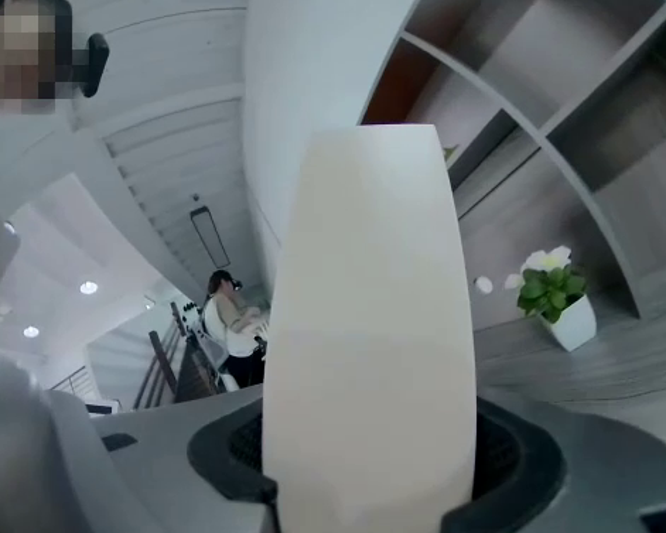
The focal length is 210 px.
<question>Range to the surface at column 444, row 372?</question>
<answer>6.1 cm.</answer>
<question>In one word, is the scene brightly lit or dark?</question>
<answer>Bright</answer>
<question>How much is the distance from the surface at column 376, row 191 to the panel at pixel column 368, row 369?</question>
<answer>7.6 cm.</answer>
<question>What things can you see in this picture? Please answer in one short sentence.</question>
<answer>I can see a pale board in a dark gripper, a shelving unit, a potted plant with white flowers, a railing, ceiling lights and a person in a headset.</answer>
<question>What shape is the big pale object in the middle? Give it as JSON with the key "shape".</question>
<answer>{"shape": "long flat rectangle with rounded corners"}</answer>
